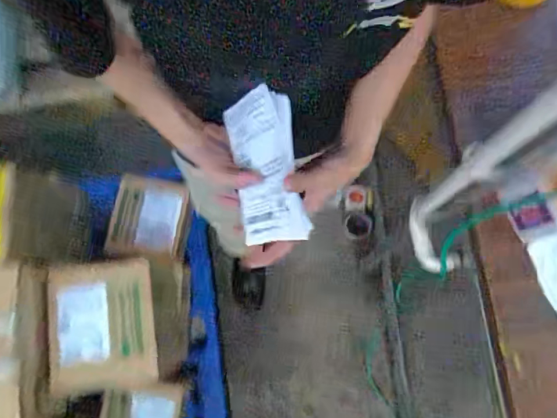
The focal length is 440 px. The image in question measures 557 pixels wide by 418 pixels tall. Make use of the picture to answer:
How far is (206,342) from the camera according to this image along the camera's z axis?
124.9 centimetres

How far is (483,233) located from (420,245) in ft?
0.306

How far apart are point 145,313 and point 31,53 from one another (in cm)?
90.5

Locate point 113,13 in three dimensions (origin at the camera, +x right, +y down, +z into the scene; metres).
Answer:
(-0.178, -0.211, 0.477)

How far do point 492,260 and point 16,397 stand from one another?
860 mm

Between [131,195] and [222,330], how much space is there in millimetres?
463

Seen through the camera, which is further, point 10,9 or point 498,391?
point 10,9

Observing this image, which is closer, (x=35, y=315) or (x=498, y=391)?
(x=498, y=391)

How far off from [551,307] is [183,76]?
527mm

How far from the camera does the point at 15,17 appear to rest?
4.248 ft

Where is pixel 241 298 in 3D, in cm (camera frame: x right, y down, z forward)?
(-11.3, 26.8, 133.4)

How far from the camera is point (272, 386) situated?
4.321 ft

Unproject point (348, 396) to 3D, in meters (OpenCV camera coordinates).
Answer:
(0.210, 0.556, 1.317)

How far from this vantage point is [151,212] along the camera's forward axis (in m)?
1.210

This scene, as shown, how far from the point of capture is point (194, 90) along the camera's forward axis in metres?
0.533

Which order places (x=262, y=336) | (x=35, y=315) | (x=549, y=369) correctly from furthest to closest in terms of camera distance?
1. (x=262, y=336)
2. (x=35, y=315)
3. (x=549, y=369)

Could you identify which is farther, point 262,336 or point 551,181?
point 262,336

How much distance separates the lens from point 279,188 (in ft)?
1.539

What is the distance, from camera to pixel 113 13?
477 millimetres

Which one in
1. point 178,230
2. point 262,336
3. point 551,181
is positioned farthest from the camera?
point 262,336

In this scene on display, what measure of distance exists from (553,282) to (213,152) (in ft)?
1.466

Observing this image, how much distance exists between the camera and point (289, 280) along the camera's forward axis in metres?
1.398

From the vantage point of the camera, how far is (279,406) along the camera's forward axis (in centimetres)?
129.9
